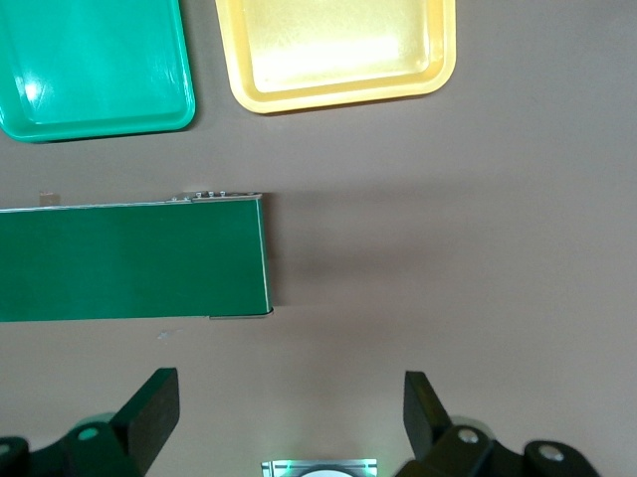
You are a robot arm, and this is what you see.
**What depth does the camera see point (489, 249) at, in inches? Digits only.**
20.9

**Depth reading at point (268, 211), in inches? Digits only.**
20.7

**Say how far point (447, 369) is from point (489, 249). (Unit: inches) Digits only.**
7.8

